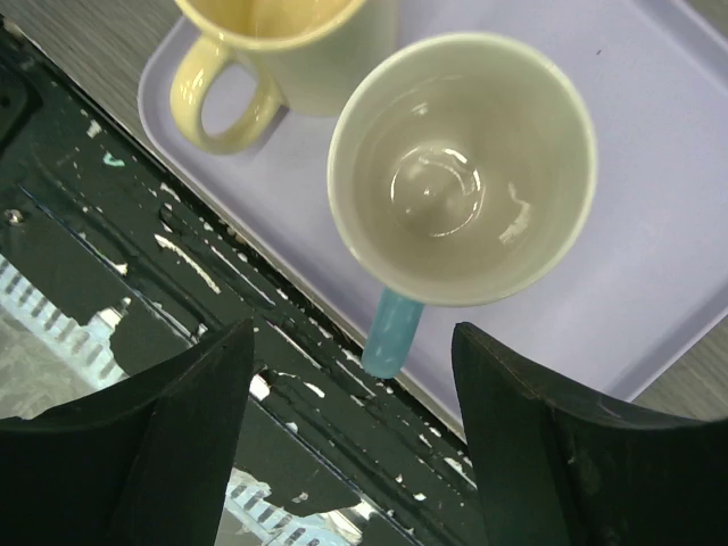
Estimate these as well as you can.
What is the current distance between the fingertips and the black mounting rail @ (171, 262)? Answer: Approximately 15.6 centimeters
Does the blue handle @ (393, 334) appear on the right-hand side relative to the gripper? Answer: Yep
